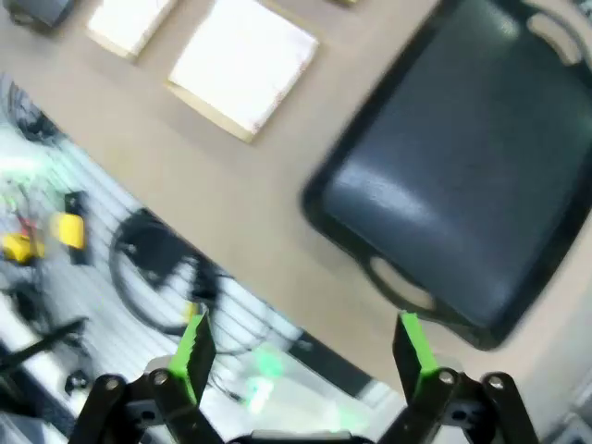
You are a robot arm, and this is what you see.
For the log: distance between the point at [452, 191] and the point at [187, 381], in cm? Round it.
About 33 centimeters, straight-line.
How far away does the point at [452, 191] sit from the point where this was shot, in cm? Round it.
Depth: 34 centimeters.
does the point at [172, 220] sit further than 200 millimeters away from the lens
Yes
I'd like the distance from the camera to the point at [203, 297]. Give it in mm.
Somewhere near 519 millimeters.
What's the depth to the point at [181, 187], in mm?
388 millimeters from the camera.
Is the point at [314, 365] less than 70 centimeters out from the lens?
Yes
